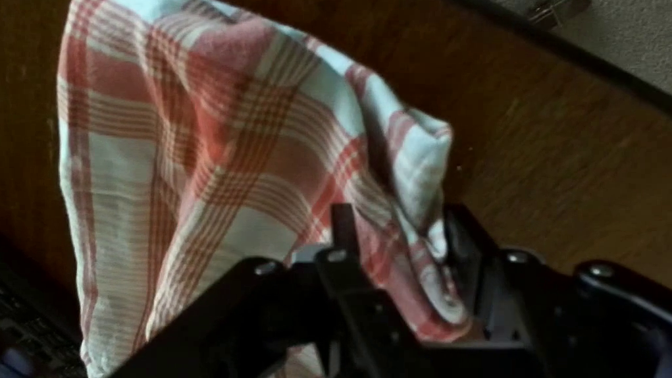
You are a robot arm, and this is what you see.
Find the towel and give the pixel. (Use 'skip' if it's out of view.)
(212, 130)

